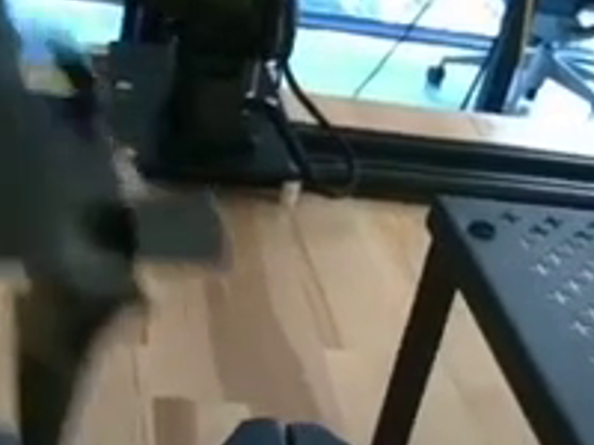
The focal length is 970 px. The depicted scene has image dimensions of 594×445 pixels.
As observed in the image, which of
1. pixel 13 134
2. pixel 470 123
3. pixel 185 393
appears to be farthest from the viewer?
pixel 470 123

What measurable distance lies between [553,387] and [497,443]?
0.209 m

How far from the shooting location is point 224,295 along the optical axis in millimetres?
516

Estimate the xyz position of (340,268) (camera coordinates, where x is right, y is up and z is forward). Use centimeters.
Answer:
(2.4, -2.8, 56.8)

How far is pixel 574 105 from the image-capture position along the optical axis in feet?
11.596

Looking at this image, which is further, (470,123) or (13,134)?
(470,123)

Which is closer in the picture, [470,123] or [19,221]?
[19,221]

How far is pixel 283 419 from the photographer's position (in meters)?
0.435

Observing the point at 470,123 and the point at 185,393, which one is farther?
the point at 470,123

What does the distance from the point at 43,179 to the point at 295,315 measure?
0.980 feet

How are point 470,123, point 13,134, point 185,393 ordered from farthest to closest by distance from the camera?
point 470,123, point 185,393, point 13,134

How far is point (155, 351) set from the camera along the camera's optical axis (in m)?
0.460

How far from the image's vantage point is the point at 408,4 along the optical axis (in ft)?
11.634

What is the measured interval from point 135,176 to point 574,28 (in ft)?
9.887

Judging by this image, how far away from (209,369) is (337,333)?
81 mm

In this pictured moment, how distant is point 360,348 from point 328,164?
0.626 feet

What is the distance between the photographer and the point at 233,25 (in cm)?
59.2

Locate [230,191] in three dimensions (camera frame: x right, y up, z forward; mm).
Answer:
(-45, 19, 626)

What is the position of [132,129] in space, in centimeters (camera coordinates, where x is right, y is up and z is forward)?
(-11.1, 6.1, 63.7)

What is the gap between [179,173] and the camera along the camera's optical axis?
60.8 centimetres

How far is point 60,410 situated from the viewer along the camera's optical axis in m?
0.292

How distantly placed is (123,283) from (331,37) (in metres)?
3.385

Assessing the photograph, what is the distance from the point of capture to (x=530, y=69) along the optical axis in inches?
137.16
